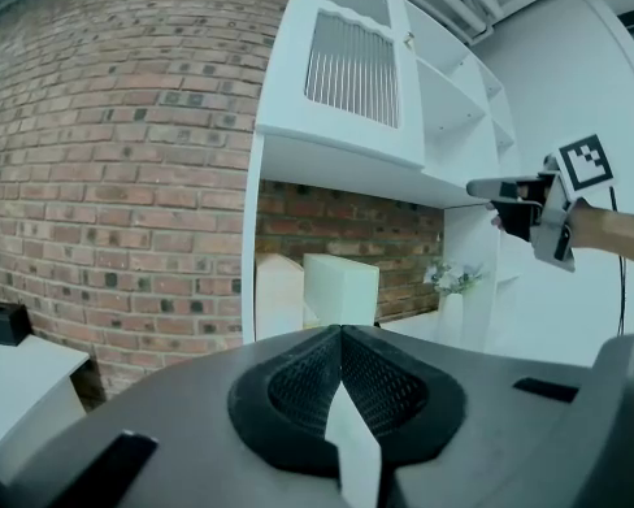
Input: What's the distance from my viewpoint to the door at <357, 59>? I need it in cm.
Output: Around 25.2 cm.
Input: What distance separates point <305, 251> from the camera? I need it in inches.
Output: I'd say 23.2 in.
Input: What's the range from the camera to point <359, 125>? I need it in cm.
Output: 26.1 cm, roughly.
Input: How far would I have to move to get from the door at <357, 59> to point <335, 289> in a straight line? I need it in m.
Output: Around 0.414 m.
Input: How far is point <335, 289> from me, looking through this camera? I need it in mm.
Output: 301 mm.
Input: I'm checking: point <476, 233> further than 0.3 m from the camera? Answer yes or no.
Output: yes
